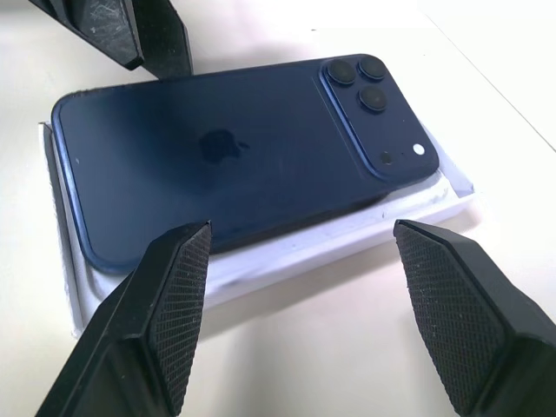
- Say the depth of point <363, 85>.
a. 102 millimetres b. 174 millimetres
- b.
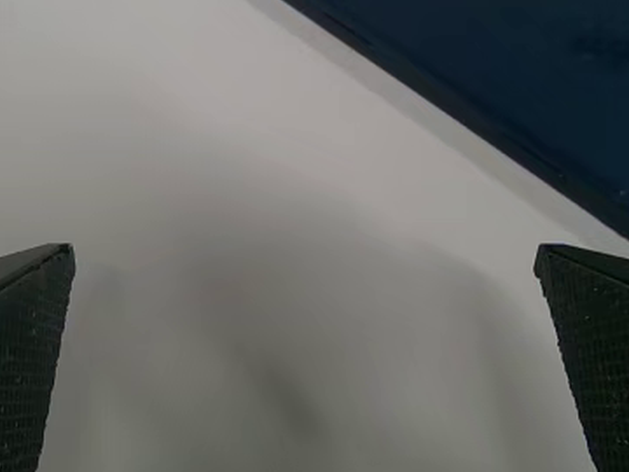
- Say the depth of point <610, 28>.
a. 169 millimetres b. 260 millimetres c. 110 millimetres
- a.
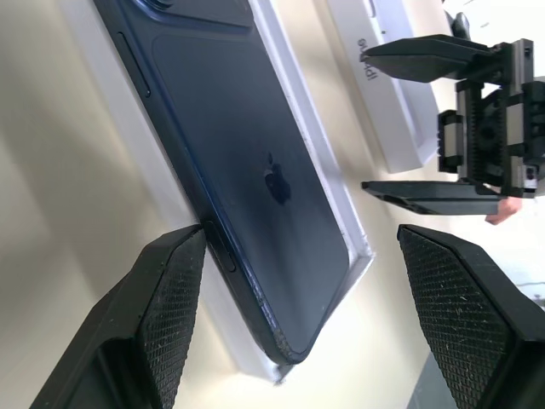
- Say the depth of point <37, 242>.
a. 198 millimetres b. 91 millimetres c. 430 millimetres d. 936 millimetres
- b.
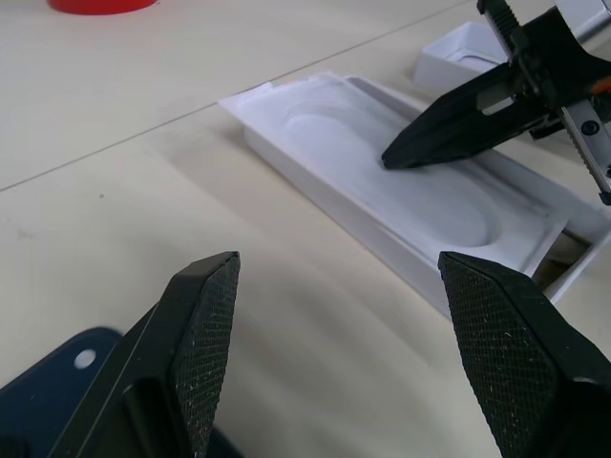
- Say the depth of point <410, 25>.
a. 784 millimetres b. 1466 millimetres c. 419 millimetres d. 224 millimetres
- c.
